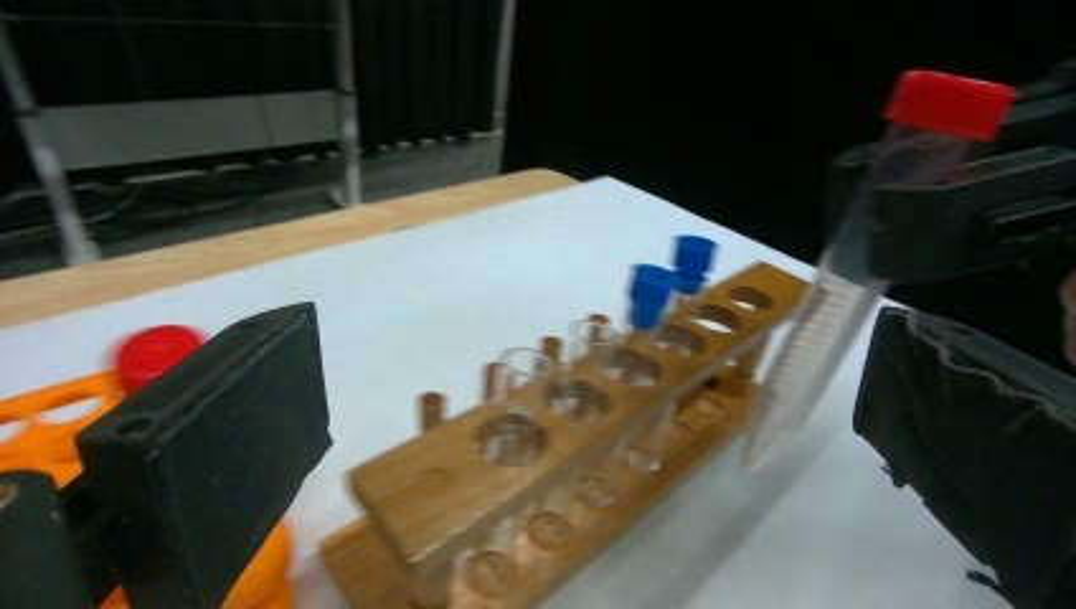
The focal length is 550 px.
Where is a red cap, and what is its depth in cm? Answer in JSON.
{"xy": [950, 105], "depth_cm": 11.2}
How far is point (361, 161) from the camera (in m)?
2.241
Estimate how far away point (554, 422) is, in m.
0.176
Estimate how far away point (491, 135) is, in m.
2.704
